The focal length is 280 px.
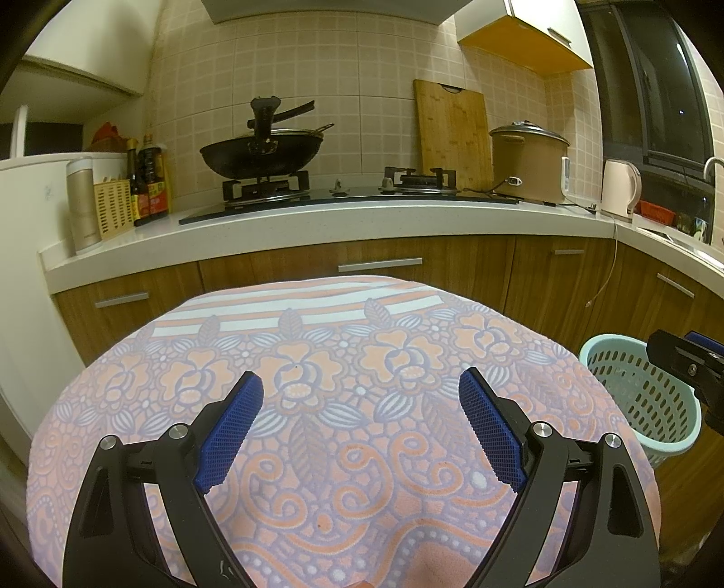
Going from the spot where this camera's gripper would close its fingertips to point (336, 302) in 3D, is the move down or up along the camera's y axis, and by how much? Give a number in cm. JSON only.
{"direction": "up", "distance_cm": 3.2}

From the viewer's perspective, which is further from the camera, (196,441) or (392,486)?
(392,486)

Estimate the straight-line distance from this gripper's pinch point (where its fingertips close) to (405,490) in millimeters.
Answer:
89

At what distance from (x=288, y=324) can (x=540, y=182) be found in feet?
2.54

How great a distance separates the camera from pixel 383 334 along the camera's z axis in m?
0.30

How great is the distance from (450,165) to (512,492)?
102.7 cm

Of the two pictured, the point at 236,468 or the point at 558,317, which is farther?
the point at 558,317

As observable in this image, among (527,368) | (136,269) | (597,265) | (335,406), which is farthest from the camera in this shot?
(597,265)

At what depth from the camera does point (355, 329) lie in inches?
11.89

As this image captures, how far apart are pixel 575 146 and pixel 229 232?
139.2cm

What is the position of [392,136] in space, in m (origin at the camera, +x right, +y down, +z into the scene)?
(0.114, -0.593, 0.882)

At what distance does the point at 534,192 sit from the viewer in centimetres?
65.2

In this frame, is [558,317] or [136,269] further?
[558,317]

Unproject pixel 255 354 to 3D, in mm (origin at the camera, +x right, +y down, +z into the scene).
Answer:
(-106, 55, 261)

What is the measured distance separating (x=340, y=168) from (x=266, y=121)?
1.839ft

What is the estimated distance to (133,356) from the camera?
239 mm

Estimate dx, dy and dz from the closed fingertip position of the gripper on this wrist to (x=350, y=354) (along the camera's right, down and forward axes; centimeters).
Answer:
(-1.0, 1.8, 13.6)

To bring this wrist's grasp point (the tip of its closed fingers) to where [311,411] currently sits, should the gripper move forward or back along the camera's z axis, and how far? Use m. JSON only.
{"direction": "forward", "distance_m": 0.071}

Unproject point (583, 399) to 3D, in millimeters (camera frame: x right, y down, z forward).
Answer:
(204, 91, 182)

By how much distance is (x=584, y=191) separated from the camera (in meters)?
0.93

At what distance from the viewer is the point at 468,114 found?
85.9cm

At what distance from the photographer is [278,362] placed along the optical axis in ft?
0.83

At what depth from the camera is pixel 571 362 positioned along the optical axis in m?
0.23

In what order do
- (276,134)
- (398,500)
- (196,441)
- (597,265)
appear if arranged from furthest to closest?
1. (597,265)
2. (276,134)
3. (398,500)
4. (196,441)

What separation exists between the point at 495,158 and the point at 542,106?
71.6cm

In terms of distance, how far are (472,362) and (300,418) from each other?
16.6 centimetres

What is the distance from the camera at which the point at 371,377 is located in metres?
0.24
